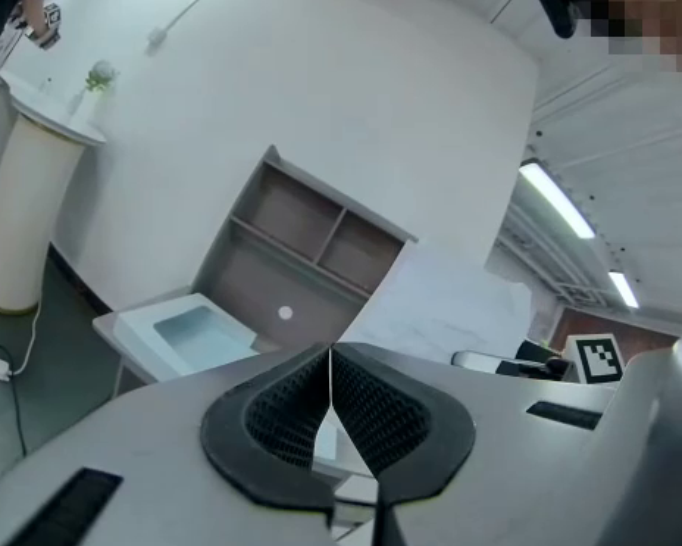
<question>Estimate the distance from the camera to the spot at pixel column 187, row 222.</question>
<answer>Around 73.5 cm.</answer>
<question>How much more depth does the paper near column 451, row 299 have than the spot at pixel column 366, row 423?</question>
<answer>Looks like 22.0 cm.</answer>
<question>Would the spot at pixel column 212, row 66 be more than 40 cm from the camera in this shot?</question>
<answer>Yes</answer>
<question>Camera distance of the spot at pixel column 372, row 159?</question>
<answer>78.5 cm from the camera.</answer>
